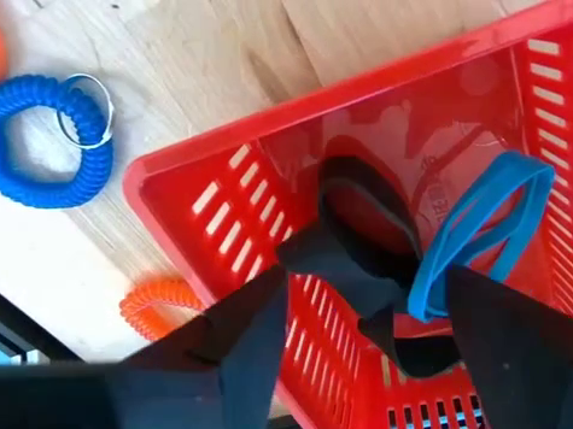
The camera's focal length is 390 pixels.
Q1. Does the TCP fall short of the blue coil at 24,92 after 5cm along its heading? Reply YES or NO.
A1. NO

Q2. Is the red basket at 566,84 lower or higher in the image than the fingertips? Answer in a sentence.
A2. In the image, the red basket at 566,84 appears higher than the fingertips.

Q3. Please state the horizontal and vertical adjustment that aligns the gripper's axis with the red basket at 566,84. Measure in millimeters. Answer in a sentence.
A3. Aligning the claw with the red basket at 566,84 in the gripper's frame takes 49mm to the right and 52mm up.

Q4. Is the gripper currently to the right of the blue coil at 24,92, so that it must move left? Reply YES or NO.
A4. YES

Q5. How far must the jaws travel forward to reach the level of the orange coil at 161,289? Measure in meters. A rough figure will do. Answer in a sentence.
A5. The remaining forward travel before the fingers are even with the orange coil at 161,289 is 0.06m.

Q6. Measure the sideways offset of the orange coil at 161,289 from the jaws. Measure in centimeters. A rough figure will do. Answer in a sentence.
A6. The lateral offset of the orange coil at 161,289 from the gripper fingertips is 9cm to the left.

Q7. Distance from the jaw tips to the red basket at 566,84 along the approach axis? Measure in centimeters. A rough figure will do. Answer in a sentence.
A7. The axial distance from the jaws to the red basket at 566,84 is 1cm.

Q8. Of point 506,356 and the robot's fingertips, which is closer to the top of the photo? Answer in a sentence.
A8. The robot's fingertips are nearer the top of the photo than point 506,356.

